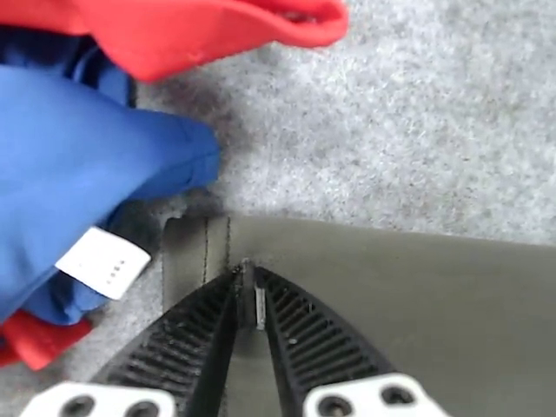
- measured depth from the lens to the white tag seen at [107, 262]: 3.5 inches.
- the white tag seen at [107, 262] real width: 0.6 inches.
